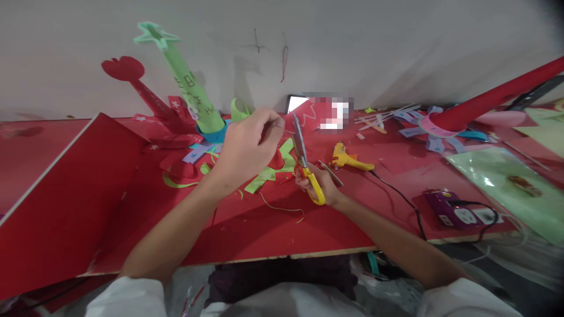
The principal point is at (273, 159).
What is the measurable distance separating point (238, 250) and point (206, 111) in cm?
41.0

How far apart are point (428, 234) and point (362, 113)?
532 mm

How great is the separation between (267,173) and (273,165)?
0.100 ft

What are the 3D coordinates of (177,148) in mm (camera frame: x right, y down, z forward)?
(-296, -46, 430)

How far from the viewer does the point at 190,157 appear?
41.3 cm

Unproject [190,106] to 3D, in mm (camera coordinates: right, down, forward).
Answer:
(-188, -162, 316)

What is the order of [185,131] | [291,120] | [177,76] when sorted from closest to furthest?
[291,120]
[177,76]
[185,131]

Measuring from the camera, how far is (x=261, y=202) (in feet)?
1.116

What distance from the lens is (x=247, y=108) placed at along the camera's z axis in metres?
0.496

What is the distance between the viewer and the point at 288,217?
322 millimetres

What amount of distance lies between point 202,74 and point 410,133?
67.3 cm

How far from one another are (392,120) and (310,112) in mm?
532

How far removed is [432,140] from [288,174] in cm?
49.9

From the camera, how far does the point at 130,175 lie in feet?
1.264

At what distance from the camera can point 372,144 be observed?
1.528 feet

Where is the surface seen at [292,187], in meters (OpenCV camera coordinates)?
(0.048, 0.094, 0.360)

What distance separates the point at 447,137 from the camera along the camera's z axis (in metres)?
0.454

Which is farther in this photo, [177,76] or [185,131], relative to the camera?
[185,131]

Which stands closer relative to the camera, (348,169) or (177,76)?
(177,76)

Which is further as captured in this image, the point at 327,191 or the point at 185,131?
the point at 185,131

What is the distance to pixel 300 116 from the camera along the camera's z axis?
18.9 centimetres

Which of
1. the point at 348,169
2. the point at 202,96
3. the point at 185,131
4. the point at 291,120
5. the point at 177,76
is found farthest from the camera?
the point at 185,131

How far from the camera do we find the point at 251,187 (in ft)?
1.162
